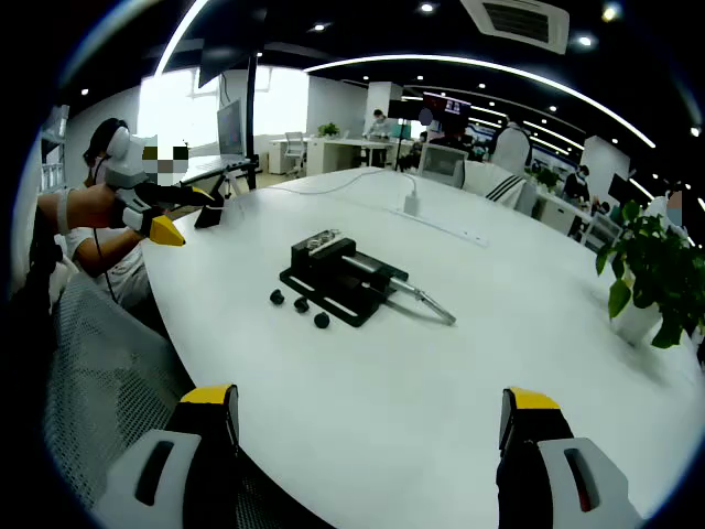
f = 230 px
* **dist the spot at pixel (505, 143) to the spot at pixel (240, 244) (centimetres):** 222
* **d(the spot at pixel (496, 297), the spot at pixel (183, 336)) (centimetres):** 47
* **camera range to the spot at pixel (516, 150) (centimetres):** 151
